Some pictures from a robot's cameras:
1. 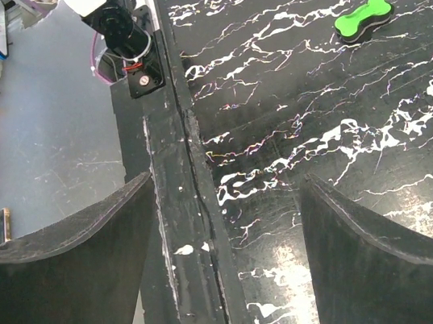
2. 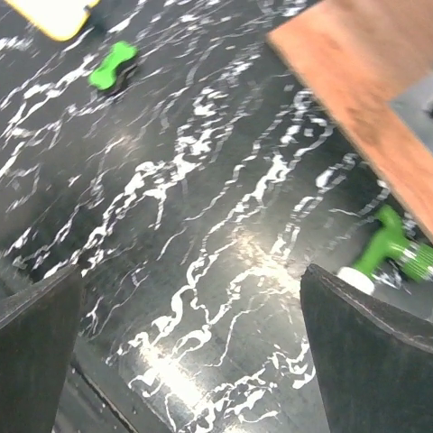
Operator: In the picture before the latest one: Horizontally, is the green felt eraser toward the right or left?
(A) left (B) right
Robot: (B)
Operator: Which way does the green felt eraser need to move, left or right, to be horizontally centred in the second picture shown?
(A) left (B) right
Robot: (B)
